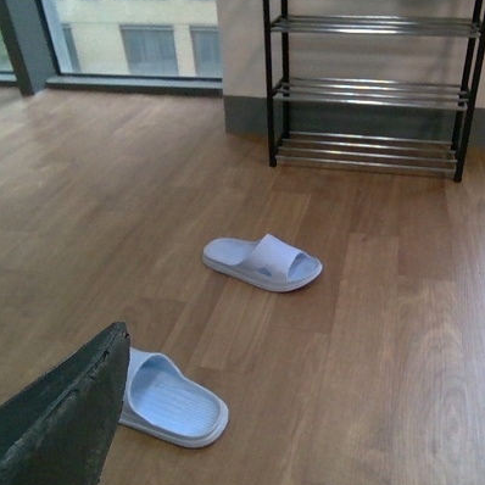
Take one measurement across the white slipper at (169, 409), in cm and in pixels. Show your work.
Actual span ≈ 9.3 cm
Edge pixels: (159, 438), (182, 375)
Apparent span = √((182 − 159)² + (438 − 375)²) = 67 px
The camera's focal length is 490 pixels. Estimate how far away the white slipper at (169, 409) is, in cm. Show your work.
Distance from the camera = focal length × actual span / apparent span = 490 × 9.3 / 67 = 68.0 cm
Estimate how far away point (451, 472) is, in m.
0.617
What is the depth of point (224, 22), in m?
1.391
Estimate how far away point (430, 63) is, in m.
1.336
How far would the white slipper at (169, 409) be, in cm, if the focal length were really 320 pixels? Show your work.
Distance from the camera = focal length × actual span / apparent span = 320 × 9.3 / 67 = 44.4 cm
